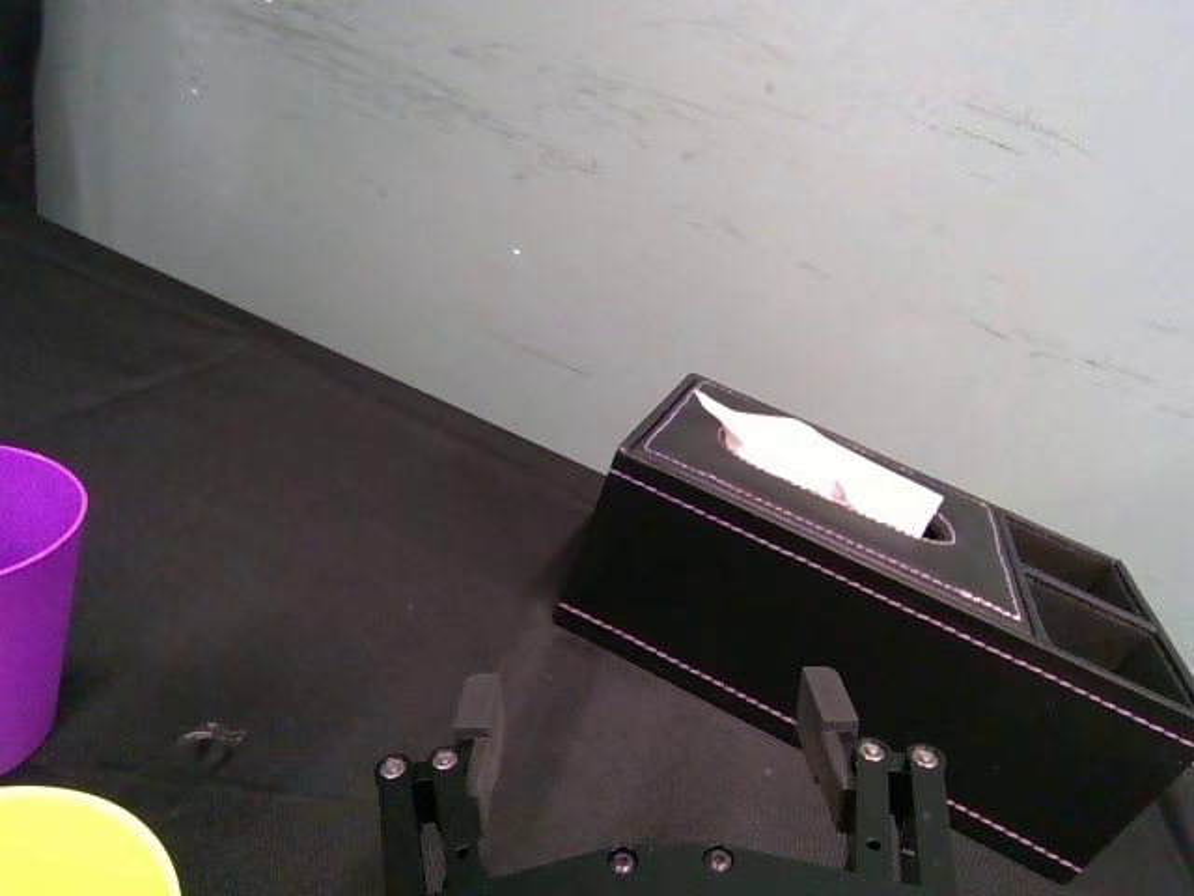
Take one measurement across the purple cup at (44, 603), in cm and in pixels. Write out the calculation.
Physical span ~ 8.7 cm
Opposite edges: (44, 456), (44, 742)
Span in the image = 742 - 456 = 286 px
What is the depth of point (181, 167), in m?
0.815
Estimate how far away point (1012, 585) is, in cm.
30.1
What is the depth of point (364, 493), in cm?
38.0
